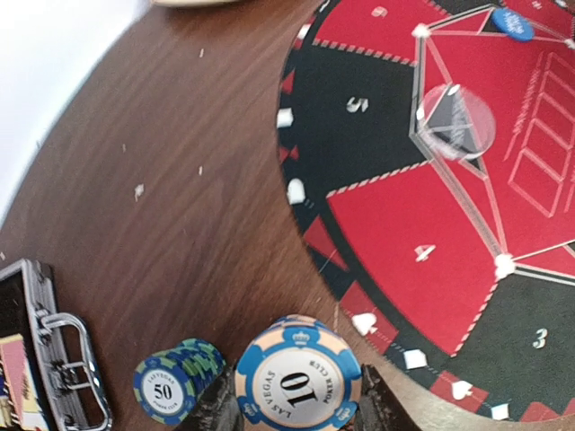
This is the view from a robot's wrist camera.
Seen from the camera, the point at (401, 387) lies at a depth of 166 mm.
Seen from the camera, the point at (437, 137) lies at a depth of 189 mm.
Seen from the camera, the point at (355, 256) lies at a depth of 185 mm.
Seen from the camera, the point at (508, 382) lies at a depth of 154 mm.
